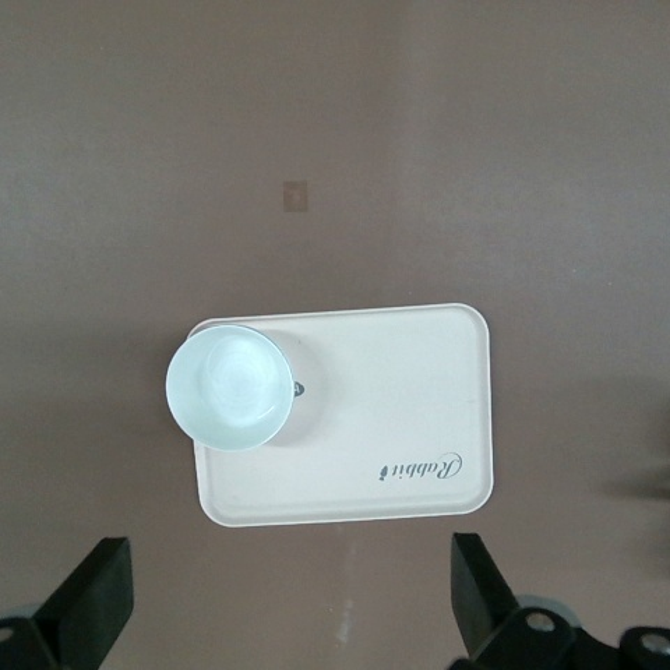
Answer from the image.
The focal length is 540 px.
1. How far away from the fingertips is the white cup located at (232, 387)?
39.0 centimeters.
